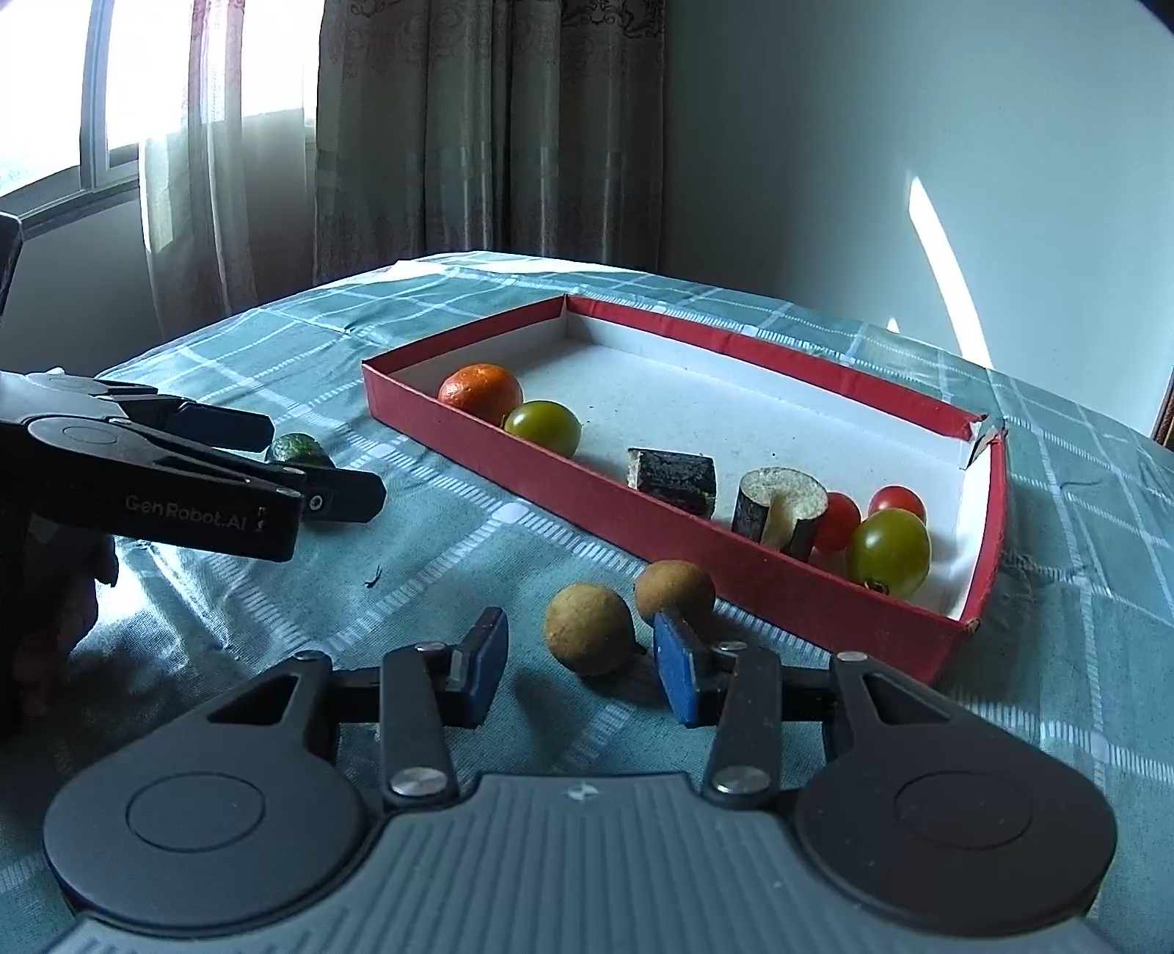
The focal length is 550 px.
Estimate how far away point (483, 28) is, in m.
0.731
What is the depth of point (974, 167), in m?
0.674
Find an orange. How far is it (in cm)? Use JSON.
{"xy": [486, 392], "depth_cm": 26.4}
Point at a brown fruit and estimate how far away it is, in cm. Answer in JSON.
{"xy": [588, 627], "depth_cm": 15.3}
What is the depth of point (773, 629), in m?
0.179
